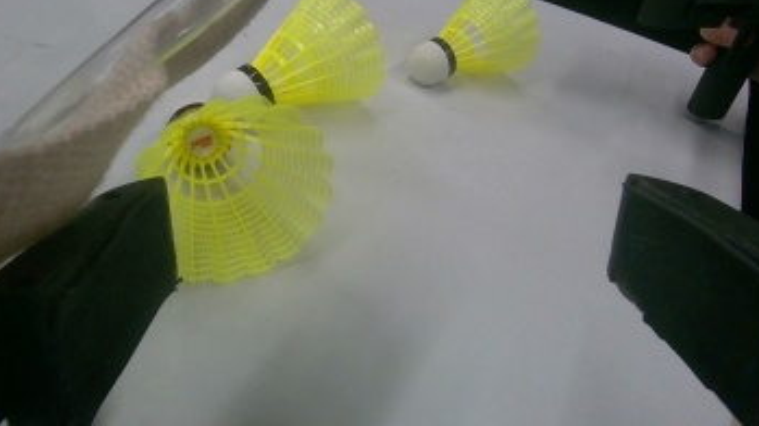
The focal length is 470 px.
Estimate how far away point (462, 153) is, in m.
0.246
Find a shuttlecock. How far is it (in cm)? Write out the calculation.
Location: (486, 44)
Edges: (450, 18), (502, 71)
Span in the image = sqrt((502 - 450)^2 + (71 - 18)^2) = 74 px
Real span ≈ 4.9 cm
Depth = focal length * real span / span in the image = 470 * 4.9 / 74 = 31.1 cm
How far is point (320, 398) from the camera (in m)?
0.134
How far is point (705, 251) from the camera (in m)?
0.069
